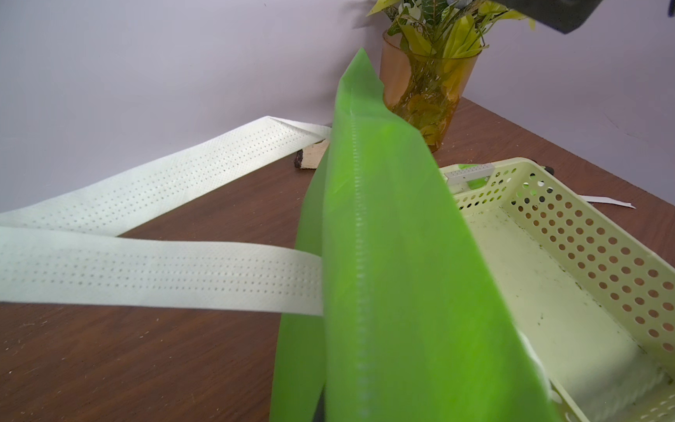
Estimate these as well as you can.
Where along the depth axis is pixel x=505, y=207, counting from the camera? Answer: 42.2 cm
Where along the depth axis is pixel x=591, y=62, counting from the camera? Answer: 54.4 cm
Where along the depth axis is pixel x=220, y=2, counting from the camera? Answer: 37.7 cm
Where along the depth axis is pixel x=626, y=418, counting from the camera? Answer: 24.3 cm
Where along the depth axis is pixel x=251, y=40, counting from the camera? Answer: 42.5 cm
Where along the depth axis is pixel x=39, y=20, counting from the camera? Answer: 29.6 cm
